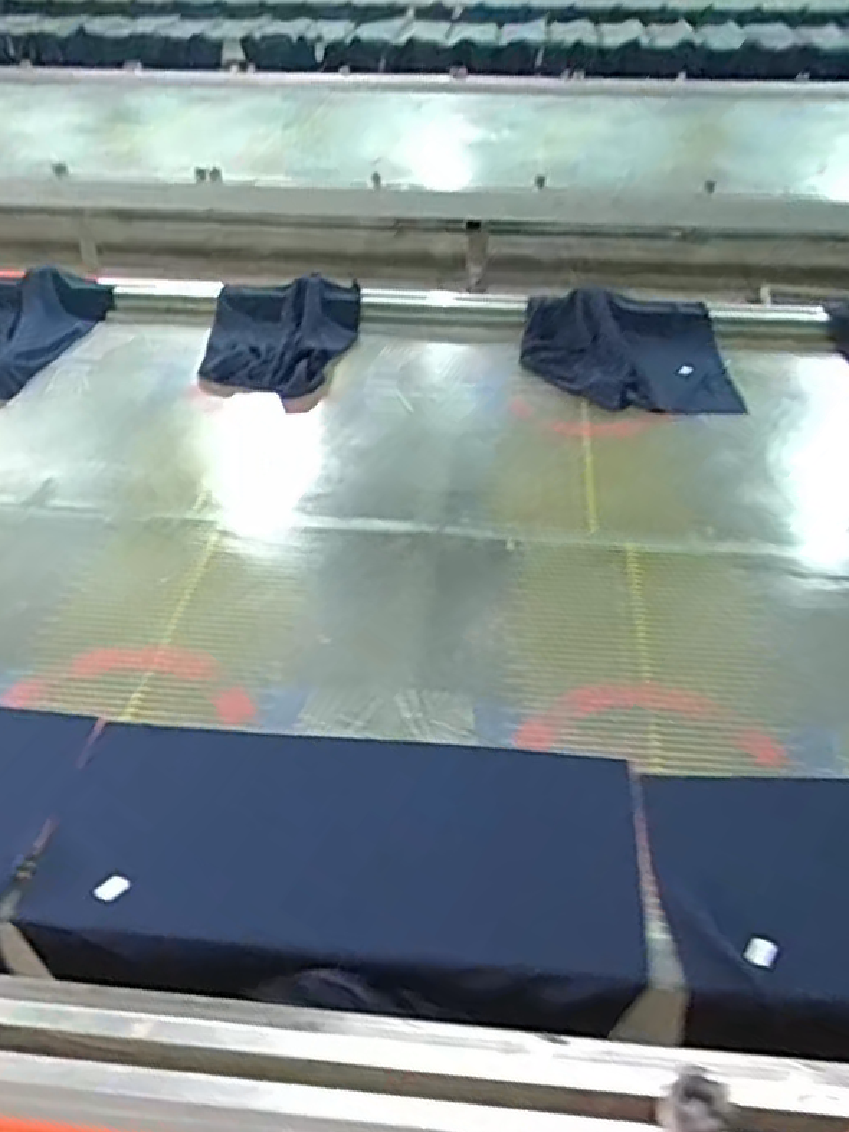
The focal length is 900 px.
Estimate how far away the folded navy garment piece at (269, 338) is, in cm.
146.7
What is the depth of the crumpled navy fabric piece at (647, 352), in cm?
141.4
